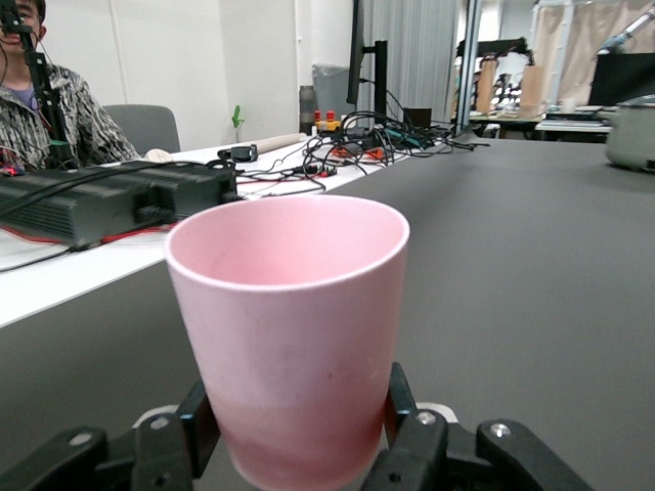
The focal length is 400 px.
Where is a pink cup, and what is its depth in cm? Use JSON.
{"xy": [303, 372], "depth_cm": 9.7}
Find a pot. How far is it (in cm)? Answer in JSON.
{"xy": [630, 140], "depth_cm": 87.4}
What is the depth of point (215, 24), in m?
2.550
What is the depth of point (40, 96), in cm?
86.6
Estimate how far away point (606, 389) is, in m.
0.233
